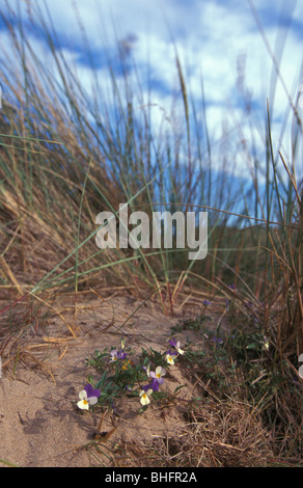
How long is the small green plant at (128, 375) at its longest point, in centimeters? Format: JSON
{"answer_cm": 10.0}

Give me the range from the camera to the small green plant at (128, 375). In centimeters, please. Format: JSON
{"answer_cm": 53.7}

